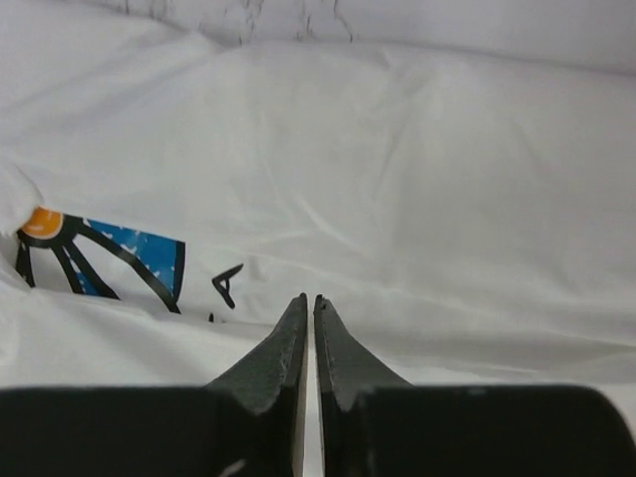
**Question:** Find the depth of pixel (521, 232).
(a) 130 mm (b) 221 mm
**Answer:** b

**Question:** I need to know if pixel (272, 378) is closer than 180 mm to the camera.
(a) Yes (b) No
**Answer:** a

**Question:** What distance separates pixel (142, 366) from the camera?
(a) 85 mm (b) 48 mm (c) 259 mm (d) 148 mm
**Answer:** c

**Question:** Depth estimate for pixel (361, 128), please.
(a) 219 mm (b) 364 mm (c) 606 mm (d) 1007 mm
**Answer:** a

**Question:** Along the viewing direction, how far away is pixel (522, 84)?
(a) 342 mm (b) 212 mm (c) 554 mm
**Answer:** b

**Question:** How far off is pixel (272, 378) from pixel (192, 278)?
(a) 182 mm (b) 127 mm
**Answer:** a

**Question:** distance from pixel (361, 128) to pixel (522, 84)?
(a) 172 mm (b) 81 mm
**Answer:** b

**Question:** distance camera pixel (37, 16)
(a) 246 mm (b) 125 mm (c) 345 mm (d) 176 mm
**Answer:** a

